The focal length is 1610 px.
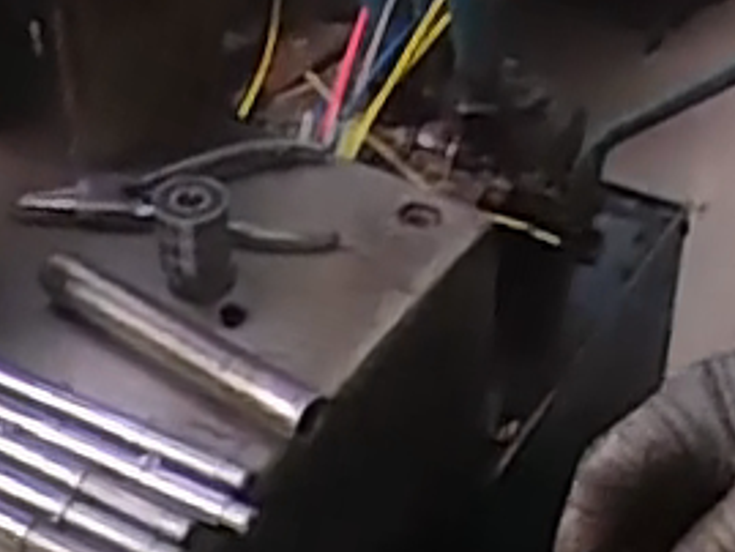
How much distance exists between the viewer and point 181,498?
57.8 cm

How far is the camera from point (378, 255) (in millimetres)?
691

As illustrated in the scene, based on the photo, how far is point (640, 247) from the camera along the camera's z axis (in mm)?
998

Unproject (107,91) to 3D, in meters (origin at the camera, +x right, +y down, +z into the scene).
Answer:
(-0.119, -0.085, 0.743)

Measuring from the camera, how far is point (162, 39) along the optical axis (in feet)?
2.413

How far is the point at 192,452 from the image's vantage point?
594mm

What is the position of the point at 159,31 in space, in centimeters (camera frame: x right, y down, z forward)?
(-9.5, -11.2, 73.5)

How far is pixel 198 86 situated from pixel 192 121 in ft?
0.056

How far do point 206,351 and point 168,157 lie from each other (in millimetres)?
155

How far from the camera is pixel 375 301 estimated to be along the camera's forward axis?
67.1 centimetres

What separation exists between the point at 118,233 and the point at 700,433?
0.274 metres

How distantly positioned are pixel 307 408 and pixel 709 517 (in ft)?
0.498

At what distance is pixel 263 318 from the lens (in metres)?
0.662

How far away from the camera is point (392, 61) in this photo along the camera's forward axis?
89.1cm

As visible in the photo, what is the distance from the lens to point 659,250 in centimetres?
99.7

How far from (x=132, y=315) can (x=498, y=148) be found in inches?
12.23

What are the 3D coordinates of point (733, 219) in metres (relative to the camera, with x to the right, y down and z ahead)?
(0.371, -0.057, 1.620)
